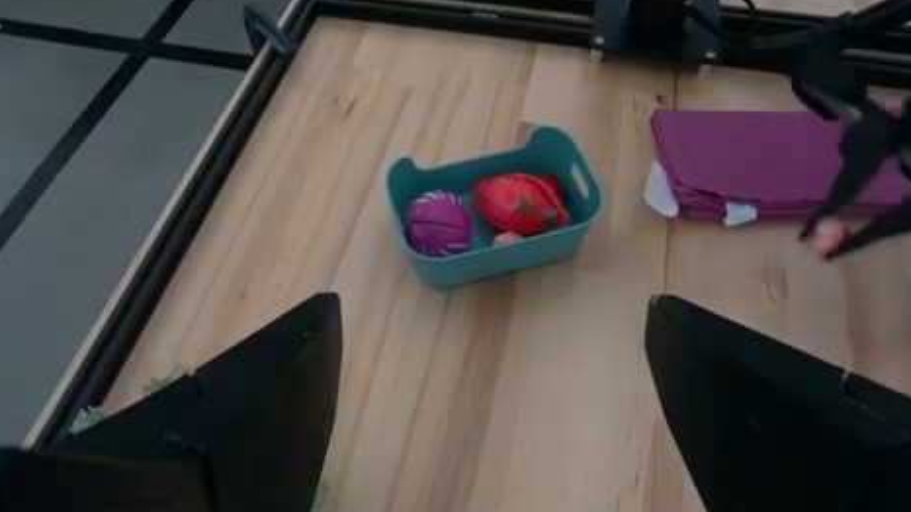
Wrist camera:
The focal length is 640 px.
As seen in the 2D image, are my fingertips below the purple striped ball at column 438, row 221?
yes
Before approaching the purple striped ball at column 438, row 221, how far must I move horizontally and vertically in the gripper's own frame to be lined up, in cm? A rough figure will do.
left by 1 / down by 11
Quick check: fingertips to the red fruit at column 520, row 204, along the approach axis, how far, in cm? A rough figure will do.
36
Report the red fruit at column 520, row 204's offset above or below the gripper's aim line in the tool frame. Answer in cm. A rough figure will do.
down by 10
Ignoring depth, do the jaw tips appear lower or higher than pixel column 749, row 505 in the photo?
higher
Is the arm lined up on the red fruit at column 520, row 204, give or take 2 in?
no
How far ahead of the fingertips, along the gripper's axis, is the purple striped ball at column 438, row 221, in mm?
353
